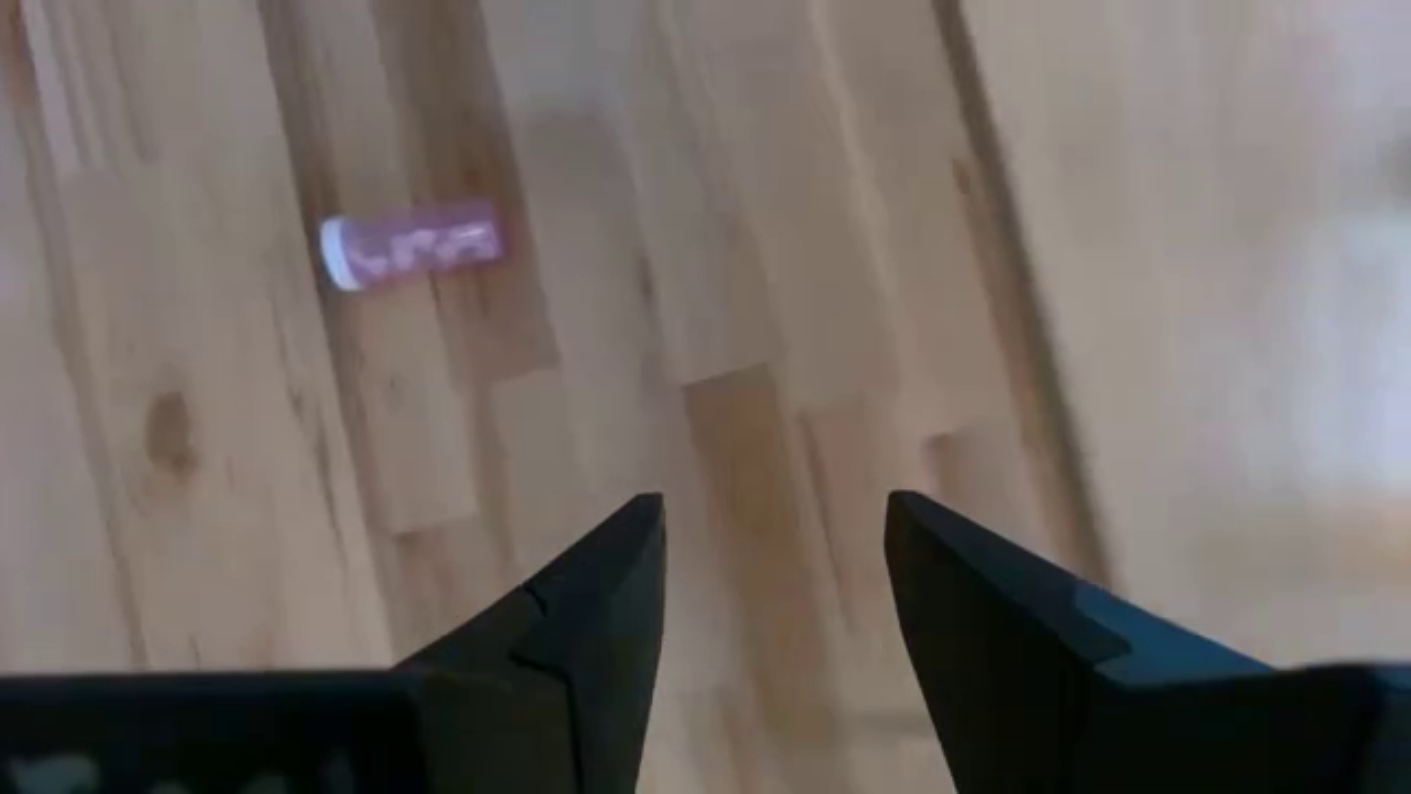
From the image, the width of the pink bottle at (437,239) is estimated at 24 mm.
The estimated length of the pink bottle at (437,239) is 65 mm.
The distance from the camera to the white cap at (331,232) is 267 mm.
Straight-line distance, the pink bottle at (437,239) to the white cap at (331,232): 37 mm.
